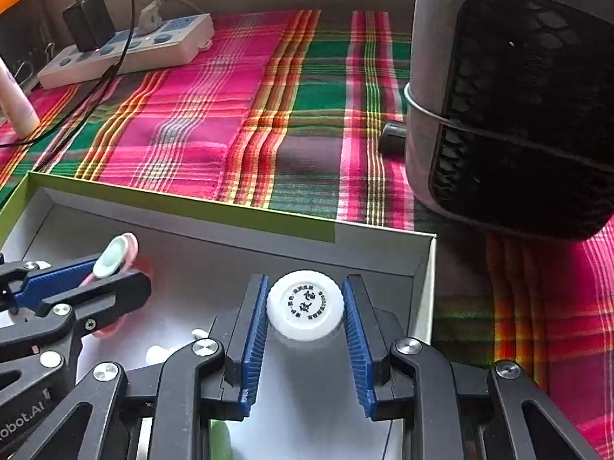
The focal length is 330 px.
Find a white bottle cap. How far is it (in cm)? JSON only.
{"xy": [305, 304], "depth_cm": 11.1}
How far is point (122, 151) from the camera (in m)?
0.214
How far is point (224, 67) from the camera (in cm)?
27.5
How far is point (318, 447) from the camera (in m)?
0.099
